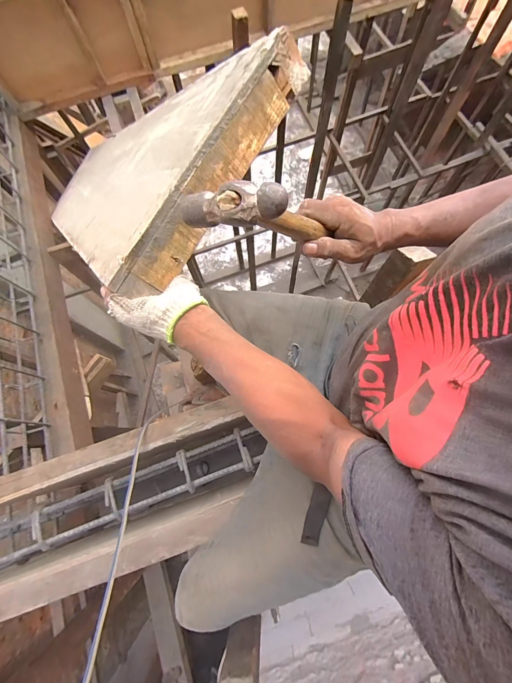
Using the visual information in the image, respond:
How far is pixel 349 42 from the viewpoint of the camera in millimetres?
1450

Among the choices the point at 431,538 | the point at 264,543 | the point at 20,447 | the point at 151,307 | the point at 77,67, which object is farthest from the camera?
the point at 77,67

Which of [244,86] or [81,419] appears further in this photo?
[81,419]

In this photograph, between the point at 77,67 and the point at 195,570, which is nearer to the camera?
the point at 195,570

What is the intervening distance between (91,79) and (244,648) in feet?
6.704

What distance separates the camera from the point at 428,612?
172mm

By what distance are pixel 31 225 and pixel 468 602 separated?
157.2cm

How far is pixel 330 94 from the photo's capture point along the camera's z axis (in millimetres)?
1649

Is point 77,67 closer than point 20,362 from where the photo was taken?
No

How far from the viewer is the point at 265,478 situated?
0.467 m

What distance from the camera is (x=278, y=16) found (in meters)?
1.425

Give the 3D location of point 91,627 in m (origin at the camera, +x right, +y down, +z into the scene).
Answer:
(-0.531, 0.925, 0.980)

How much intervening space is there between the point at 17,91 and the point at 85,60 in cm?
32.1

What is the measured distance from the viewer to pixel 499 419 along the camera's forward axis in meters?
0.165

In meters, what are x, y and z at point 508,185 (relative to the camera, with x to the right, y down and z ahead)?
(0.288, -0.178, 0.346)

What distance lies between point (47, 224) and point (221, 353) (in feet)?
4.296

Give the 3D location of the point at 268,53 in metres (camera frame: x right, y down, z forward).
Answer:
(0.016, -0.369, 0.389)

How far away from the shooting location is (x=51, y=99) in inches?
53.91

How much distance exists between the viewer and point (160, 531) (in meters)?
0.549

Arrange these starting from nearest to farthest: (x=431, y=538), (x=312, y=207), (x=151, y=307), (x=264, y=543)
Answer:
(x=431, y=538) → (x=312, y=207) → (x=151, y=307) → (x=264, y=543)

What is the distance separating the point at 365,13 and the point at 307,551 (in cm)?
223.4

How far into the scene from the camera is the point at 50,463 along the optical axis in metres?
0.582

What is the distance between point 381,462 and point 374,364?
4.00 inches
